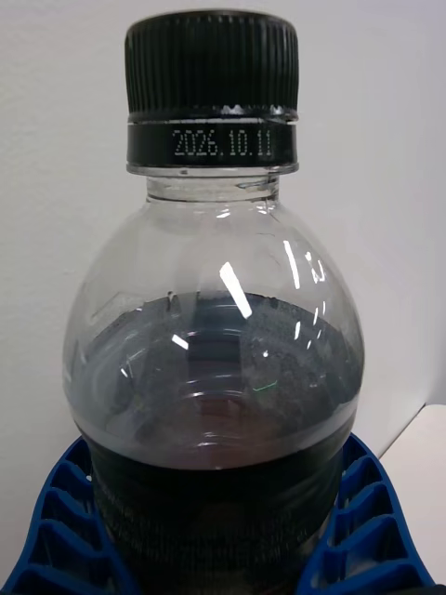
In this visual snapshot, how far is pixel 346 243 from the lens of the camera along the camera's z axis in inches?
11.77

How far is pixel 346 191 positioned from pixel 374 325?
16.6 cm

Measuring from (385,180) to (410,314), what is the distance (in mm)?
198

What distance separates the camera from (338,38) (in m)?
0.23

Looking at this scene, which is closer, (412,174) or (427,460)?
(412,174)

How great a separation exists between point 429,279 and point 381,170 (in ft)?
0.71

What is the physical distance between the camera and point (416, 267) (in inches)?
16.42

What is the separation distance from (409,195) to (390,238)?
0.05 meters

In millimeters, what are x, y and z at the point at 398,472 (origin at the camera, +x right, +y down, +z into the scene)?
(247, 242, 506)

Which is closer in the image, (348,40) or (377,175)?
(348,40)

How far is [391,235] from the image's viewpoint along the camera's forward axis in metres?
0.35

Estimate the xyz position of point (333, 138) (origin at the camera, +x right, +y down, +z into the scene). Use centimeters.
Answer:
(7.7, -11.1, 25.1)

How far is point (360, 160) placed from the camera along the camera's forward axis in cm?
28.1

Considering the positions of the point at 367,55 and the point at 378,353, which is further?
the point at 378,353

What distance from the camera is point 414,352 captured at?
495 mm

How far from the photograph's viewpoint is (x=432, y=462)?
52.2 centimetres

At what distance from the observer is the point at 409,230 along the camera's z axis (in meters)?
0.38
